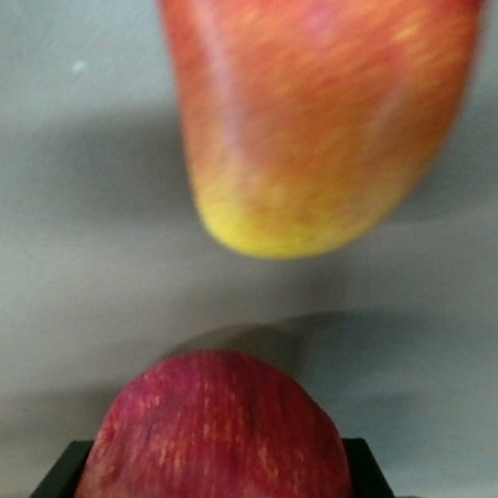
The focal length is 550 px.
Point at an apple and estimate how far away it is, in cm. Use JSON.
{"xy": [216, 478], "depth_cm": 11.3}
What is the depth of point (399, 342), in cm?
16.9
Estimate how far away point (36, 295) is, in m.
0.163
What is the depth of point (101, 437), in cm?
13.0
